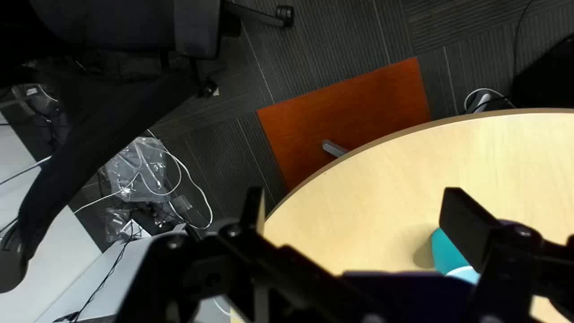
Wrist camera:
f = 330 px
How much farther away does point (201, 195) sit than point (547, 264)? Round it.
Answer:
approximately 59 in
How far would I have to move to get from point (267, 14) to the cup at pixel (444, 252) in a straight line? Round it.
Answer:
approximately 38 in
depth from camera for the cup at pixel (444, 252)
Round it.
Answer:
approximately 19 in
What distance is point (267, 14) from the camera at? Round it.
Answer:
approximately 45 in
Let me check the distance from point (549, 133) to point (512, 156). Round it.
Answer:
approximately 2 in
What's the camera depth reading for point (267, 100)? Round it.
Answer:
approximately 52 in
